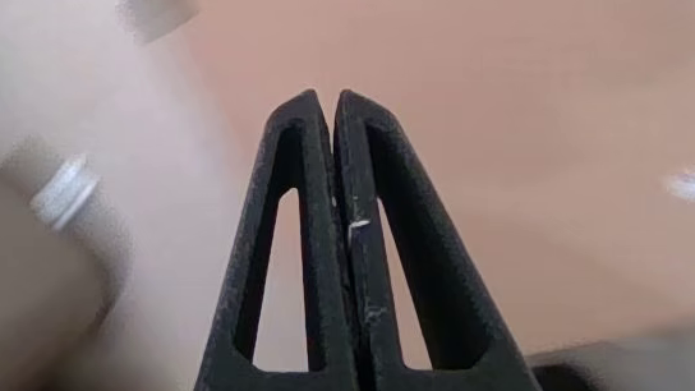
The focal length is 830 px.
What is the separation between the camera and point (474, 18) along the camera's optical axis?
16.03 inches

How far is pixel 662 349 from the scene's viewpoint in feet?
2.088

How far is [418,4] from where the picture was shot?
41.5cm

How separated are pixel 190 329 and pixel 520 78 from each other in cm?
68.5

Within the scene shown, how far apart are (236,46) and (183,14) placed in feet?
0.156

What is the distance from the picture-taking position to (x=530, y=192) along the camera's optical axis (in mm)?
432

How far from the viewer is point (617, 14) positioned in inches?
14.62

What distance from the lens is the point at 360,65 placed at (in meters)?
0.444

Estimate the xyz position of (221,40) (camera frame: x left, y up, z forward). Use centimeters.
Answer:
(8.2, 10.0, 51.9)

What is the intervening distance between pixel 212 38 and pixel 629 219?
27.3 cm

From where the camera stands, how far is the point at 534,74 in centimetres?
40.6

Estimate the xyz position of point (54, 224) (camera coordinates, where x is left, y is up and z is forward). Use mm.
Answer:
(373, -37, 1015)

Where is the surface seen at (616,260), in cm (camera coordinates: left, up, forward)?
(-13.4, -3.2, 43.4)

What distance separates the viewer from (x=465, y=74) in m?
0.419

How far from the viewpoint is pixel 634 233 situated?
0.419 metres
